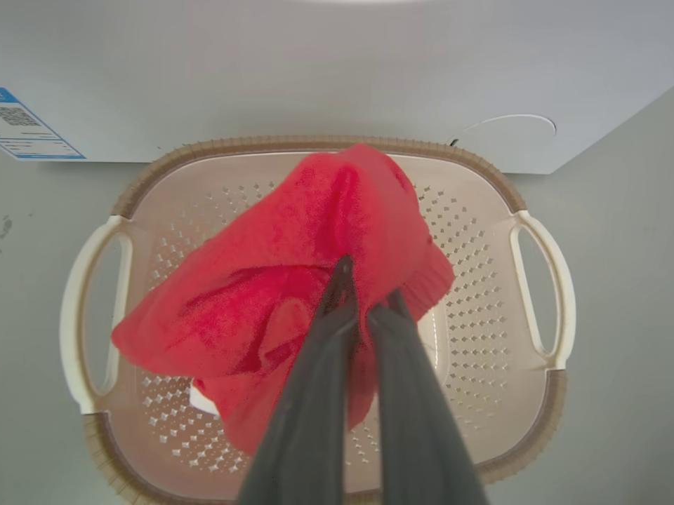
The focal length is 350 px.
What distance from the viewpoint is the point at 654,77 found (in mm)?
252

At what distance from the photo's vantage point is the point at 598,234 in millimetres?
427

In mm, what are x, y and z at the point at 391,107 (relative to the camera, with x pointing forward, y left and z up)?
(298, -47, 127)

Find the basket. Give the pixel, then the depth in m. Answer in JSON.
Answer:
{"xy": [485, 280], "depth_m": 0.311}

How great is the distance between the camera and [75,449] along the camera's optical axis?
1.112ft

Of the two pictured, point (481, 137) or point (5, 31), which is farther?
point (481, 137)

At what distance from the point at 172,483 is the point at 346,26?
0.969 feet

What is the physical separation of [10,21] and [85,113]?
98 millimetres

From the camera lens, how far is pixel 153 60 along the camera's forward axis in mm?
252

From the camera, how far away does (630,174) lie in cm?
45.6

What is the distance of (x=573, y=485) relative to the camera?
34.4cm

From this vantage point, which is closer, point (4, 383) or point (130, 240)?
point (130, 240)

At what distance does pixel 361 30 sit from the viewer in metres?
0.221

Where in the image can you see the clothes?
(260, 294)

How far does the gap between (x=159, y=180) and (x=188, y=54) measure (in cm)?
9.1

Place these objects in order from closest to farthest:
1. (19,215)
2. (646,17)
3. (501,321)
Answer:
(646,17) → (501,321) → (19,215)

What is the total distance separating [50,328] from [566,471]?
1.814ft

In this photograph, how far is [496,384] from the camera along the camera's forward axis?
271 millimetres

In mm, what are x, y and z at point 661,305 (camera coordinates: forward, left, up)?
(403, -417, -70)
